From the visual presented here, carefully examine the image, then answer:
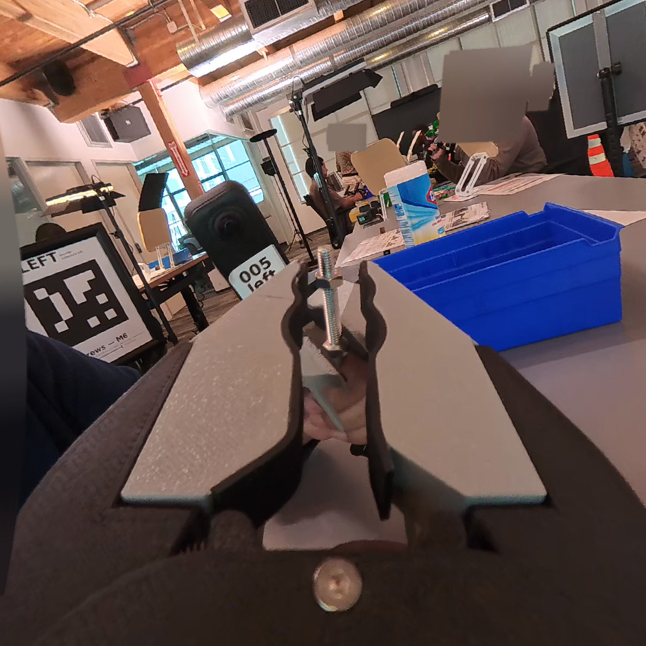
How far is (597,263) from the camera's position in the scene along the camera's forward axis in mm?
385

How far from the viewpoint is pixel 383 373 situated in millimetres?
87

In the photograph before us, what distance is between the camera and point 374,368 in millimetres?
88

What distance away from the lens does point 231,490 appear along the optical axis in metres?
0.067

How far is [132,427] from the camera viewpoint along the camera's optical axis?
7.6 cm

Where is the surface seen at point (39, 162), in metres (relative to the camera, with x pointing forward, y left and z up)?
(4.490, 3.071, 1.764)

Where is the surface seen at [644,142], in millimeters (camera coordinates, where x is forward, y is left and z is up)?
(3386, -2811, 1574)

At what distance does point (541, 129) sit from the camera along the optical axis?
201.2 centimetres

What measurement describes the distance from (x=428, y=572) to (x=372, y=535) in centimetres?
27.4

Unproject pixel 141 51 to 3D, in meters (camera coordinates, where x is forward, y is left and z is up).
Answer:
(4.395, 1.967, 2.979)

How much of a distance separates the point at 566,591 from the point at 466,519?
1.5 cm

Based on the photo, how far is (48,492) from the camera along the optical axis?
6.6 centimetres

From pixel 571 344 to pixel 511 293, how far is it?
80mm

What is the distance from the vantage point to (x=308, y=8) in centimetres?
386.0

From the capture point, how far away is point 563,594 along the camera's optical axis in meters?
0.050

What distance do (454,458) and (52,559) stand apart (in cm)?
6.0
